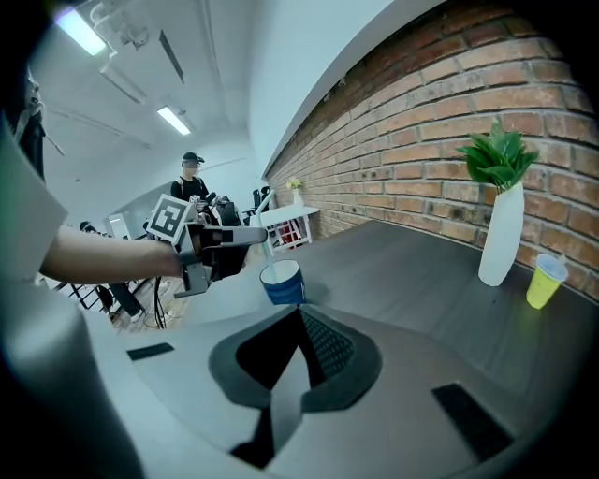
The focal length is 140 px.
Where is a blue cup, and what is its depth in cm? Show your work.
Pixel: (282, 278)
Edges: (264, 287), (302, 279)
Span in pixels = √((302 − 264)² + (287 − 279)²) = 39 px
True span ≈ 6.9 cm
Distance from the camera = focal length × true span / span in pixels = 140 × 6.9 / 39 = 24.8 cm
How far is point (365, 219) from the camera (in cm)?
71.4
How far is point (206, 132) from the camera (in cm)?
303.3
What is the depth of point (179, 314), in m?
1.289
